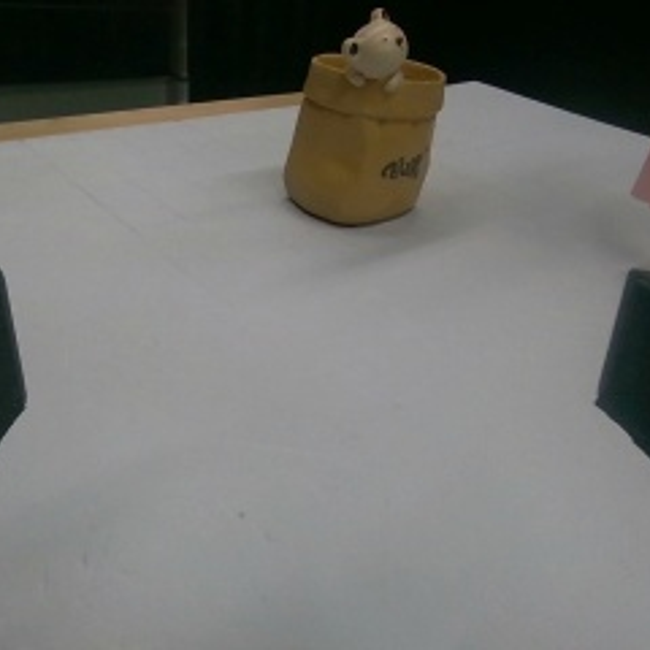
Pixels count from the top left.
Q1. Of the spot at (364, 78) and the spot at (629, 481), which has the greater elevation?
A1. the spot at (364, 78)

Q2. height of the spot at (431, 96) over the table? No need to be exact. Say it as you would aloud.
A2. seven centimetres

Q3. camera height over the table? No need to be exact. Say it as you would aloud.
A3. fourteen centimetres

